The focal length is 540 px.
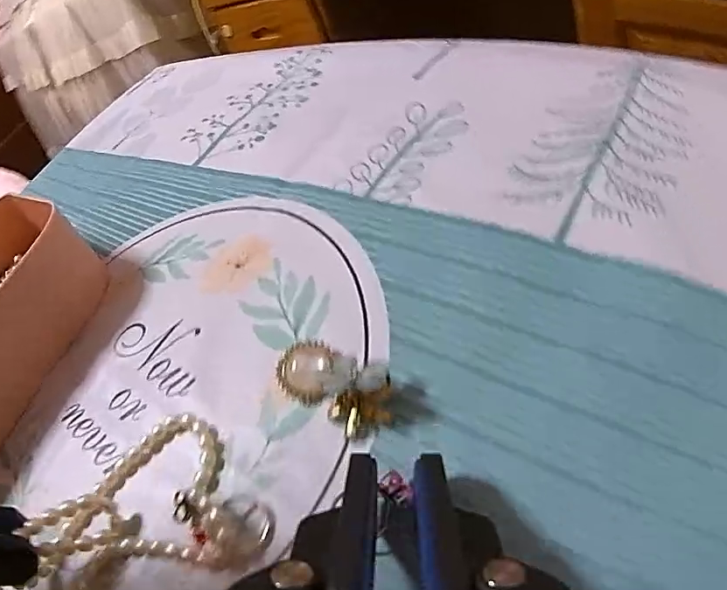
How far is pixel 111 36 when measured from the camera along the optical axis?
115.9 cm

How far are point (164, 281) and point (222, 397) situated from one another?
7.9 cm

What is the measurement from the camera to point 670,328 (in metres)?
0.129

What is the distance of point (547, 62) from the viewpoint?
23.6 cm

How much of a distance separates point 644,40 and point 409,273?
647 mm

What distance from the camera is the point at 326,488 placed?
13.5cm

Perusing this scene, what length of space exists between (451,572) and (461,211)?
132 mm

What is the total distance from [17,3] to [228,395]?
7.218ft

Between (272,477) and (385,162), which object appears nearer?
(272,477)

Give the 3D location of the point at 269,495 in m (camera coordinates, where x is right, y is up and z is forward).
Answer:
(-0.027, -0.055, 0.139)

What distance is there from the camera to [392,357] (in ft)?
0.511

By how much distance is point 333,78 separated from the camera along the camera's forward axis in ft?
0.973

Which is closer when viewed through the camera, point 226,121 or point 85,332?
point 85,332

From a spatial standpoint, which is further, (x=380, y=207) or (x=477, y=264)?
(x=380, y=207)

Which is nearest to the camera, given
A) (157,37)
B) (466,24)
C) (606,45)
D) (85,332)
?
(85,332)

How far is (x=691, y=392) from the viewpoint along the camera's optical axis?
0.116 m

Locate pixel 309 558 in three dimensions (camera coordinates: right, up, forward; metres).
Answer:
(-0.010, -0.047, 0.087)

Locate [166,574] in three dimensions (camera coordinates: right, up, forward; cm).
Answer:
(-5.9, -8.0, 13.3)

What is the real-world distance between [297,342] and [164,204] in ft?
0.466

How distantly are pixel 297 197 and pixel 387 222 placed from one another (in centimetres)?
5.0

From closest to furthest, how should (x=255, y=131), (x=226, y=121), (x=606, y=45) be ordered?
(x=255, y=131), (x=226, y=121), (x=606, y=45)

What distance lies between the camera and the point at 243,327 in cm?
18.6

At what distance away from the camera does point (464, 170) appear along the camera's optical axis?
0.657 ft
